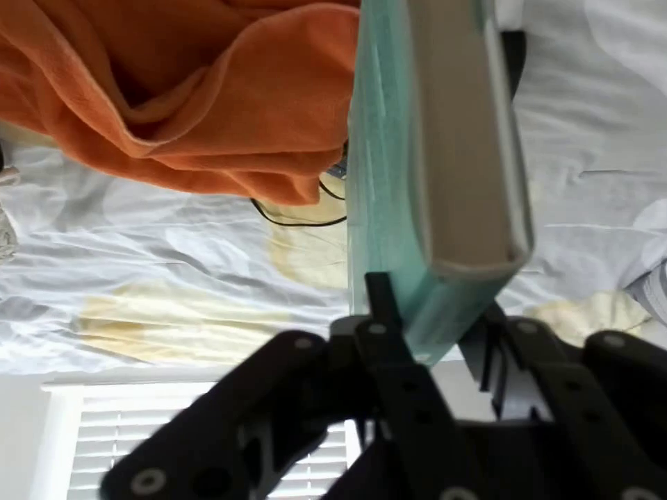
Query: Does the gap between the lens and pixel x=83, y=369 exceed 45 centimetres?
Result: Yes
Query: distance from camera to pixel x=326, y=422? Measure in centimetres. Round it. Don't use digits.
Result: Twelve centimetres
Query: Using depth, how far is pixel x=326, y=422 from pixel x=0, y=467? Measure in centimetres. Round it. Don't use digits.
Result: One hundred forty-three centimetres
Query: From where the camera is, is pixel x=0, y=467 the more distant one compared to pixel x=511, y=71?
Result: Yes
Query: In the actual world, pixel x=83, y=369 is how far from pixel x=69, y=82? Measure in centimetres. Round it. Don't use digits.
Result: Eighty-seven centimetres
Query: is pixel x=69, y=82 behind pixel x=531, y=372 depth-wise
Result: Yes
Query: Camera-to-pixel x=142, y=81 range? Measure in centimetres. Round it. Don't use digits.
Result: Thirty-seven centimetres
